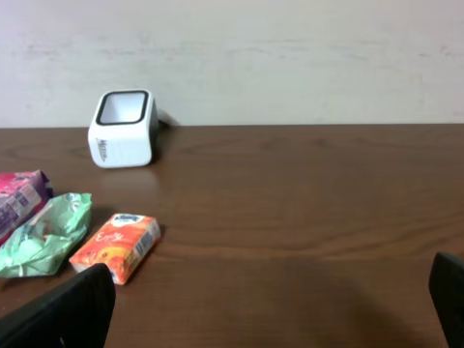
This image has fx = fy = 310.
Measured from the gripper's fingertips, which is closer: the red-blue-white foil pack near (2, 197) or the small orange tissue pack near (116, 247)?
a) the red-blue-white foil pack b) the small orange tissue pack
b
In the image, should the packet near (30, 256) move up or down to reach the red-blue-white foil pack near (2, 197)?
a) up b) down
a
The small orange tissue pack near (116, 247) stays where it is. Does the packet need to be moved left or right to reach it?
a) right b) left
a
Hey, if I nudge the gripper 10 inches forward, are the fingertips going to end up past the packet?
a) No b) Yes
b
